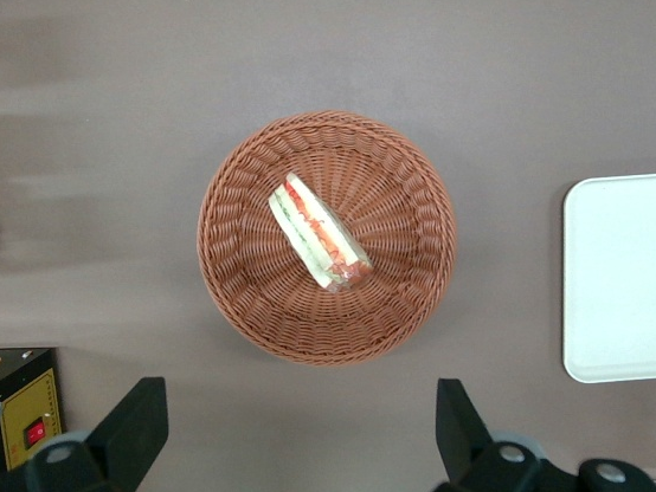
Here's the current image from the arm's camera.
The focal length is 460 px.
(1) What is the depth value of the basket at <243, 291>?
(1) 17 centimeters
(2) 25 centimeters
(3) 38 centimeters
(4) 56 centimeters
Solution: (4) 56 centimeters
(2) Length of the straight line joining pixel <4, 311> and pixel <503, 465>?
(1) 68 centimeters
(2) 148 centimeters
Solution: (1) 68 centimeters
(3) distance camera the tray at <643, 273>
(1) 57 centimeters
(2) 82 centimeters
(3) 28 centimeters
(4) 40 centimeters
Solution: (1) 57 centimeters
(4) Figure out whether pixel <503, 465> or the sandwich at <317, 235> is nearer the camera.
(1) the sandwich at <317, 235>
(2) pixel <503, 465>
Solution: (2) pixel <503, 465>
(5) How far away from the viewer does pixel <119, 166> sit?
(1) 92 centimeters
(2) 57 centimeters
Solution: (2) 57 centimeters
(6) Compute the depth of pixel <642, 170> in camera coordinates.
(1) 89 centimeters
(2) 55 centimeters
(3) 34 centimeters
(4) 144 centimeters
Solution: (2) 55 centimeters
